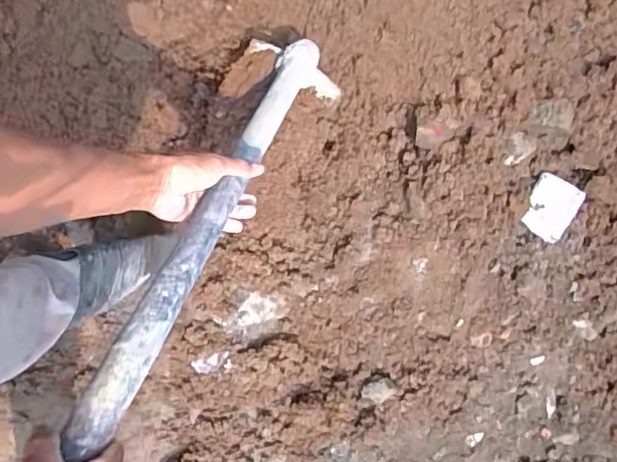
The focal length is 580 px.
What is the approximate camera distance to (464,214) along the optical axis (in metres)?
1.109

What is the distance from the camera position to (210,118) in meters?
0.953

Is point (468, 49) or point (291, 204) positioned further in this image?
point (468, 49)

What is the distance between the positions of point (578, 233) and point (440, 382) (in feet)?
1.359

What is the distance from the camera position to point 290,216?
0.989 meters

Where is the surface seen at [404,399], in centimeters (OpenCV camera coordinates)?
(20.5, 36.0, 124.1)

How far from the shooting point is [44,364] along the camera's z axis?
1152mm

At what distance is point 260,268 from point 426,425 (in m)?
0.493

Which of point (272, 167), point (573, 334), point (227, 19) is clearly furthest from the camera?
point (573, 334)

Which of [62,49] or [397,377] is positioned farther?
[397,377]

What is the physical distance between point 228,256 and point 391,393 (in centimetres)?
45.8

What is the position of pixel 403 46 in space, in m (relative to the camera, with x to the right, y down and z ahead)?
(0.182, -0.354, 1.116)

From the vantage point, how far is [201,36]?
43.04 inches

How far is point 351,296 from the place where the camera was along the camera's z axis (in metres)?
1.175

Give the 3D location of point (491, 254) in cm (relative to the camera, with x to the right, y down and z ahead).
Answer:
(36.4, 4.7, 115.3)

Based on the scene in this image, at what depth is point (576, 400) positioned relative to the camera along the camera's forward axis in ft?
4.167

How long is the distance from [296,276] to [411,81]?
44.3 cm

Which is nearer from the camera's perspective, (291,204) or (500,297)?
(291,204)

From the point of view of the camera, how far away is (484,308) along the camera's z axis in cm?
117.0

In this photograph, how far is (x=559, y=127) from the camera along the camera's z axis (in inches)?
42.12

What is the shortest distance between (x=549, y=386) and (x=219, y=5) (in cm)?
103.6

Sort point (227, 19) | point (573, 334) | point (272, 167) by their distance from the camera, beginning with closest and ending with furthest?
point (272, 167) → point (227, 19) → point (573, 334)

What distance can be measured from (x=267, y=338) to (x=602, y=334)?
2.298ft
